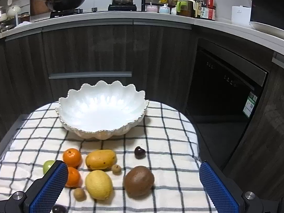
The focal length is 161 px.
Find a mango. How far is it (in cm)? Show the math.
Position in the image: (101, 159)
Opposite edges: (84, 160), (117, 160)
Size in pixels = 117 - 84 = 33 px
True size ~ 7.6 cm
Distance from the camera = focal length * true size / size in pixels = 161 * 7.6 / 33 = 37.1 cm
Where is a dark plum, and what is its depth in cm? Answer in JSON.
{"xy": [59, 210], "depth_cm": 24.0}
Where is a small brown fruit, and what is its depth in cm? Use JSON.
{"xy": [79, 194], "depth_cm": 28.0}
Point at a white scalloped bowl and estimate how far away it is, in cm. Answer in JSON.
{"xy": [103, 112], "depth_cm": 54.3}
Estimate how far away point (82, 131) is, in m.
0.375
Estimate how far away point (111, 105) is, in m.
0.576
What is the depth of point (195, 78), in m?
0.953
